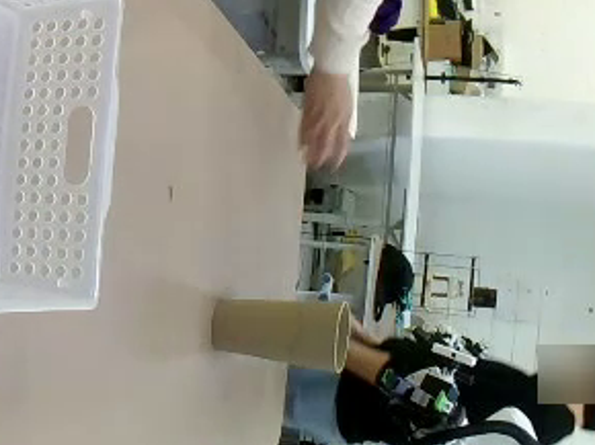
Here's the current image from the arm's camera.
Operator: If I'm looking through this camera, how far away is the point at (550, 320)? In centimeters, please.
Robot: Close to 437.8 cm.
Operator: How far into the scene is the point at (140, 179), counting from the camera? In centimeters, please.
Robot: I'd say 66.1 cm.
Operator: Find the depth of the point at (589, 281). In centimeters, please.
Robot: Approximately 433.7 cm.
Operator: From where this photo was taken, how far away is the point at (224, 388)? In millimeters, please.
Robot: 903 mm from the camera.
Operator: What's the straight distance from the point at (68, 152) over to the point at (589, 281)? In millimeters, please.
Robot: Close to 4351 mm.
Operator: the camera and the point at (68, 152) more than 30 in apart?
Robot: no
